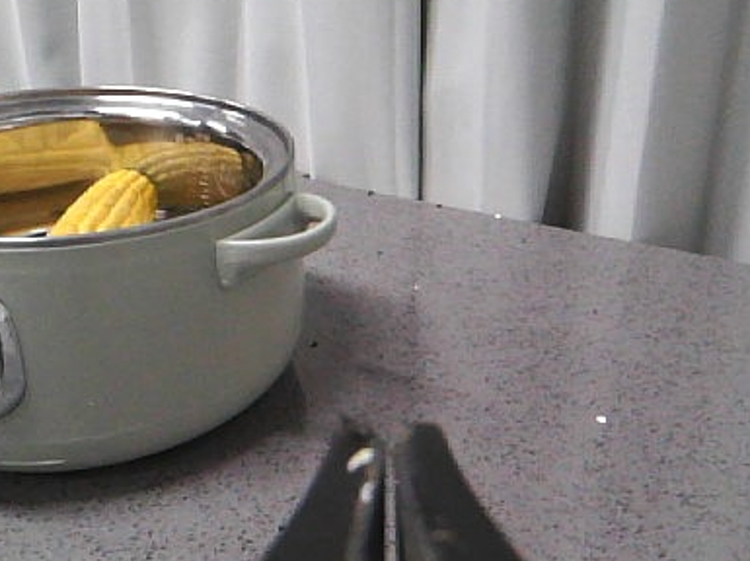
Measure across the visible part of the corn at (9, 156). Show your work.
True size ~ 3.8 cm
Opposite edges: (5, 131), (16, 192)
Size in pixels = sqrt((16 - 5)**2 + (192 - 131)**2) = 62 px
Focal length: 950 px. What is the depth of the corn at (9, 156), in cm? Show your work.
Distance = focal length * true size / size in pixels = 950 * 3.8 / 62 = 58.2 cm
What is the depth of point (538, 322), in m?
0.627
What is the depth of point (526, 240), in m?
0.745
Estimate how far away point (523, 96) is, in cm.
76.7
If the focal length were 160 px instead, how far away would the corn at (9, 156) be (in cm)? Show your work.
Distance = focal length * true size / size in pixels = 160 * 3.8 / 62 = 9.8 cm
